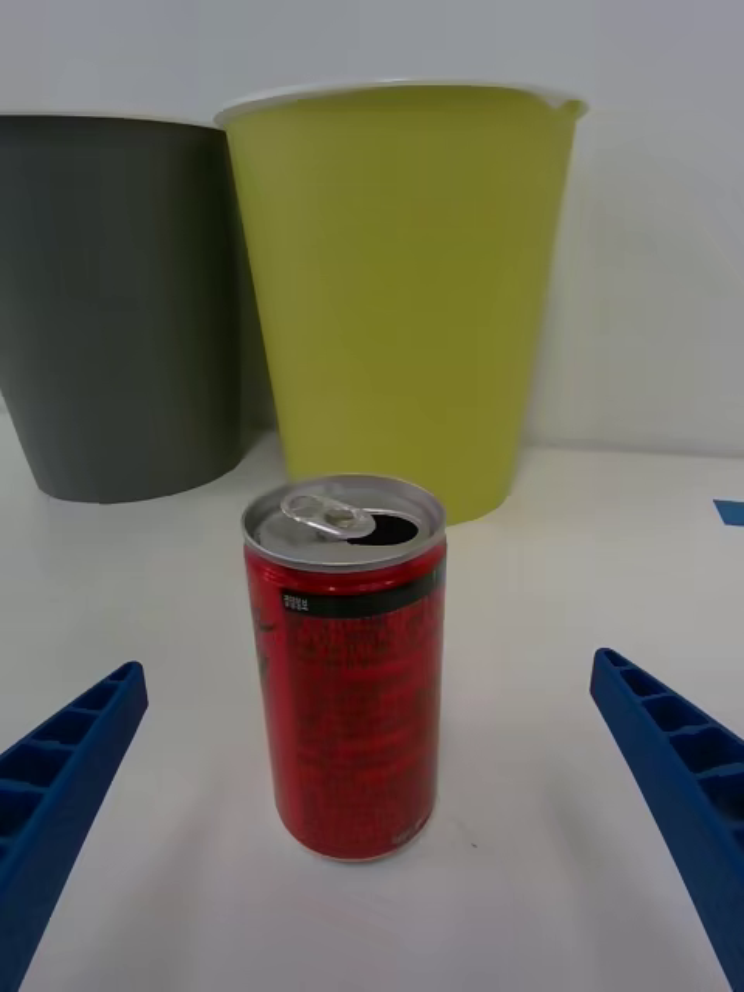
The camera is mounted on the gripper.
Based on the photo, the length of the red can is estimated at 11.0 centimeters.
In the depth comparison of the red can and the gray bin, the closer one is the red can.
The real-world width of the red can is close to 4.7 centimeters.
